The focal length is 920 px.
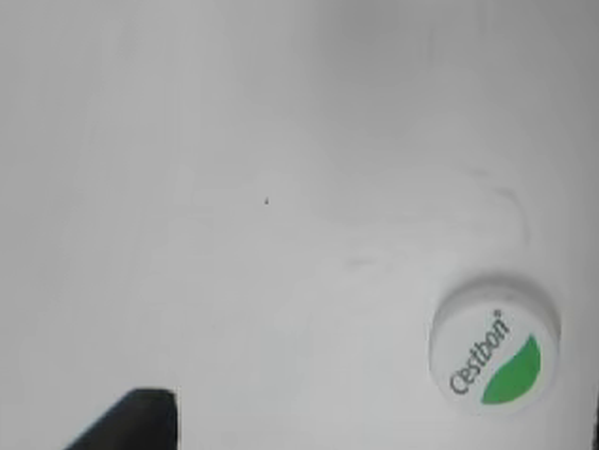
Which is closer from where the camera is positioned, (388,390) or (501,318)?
(501,318)

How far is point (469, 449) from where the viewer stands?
0.752ft

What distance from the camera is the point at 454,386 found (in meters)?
0.21

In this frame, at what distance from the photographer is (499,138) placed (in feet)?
0.68

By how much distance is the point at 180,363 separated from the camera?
23.9 centimetres

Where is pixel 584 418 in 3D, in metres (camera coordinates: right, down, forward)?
(0.070, 0.048, 0.221)

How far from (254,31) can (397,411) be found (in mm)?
98

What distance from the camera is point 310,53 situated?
0.696ft

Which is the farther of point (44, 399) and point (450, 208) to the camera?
point (44, 399)

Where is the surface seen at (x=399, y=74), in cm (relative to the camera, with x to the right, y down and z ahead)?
(2.3, -3.4, 20.9)

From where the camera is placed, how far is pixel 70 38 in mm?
223

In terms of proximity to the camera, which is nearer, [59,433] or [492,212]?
[492,212]

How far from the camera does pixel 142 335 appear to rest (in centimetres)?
23.9

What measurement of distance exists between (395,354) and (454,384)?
0.02 meters

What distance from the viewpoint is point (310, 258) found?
225 mm

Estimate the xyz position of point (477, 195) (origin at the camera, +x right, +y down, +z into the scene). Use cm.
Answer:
(4.1, -0.7, 21.2)

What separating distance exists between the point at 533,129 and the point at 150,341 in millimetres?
109

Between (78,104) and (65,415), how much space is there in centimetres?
8.2

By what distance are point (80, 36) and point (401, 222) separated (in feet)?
0.28

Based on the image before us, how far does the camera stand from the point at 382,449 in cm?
23.4

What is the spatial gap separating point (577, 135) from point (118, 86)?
10.6 cm
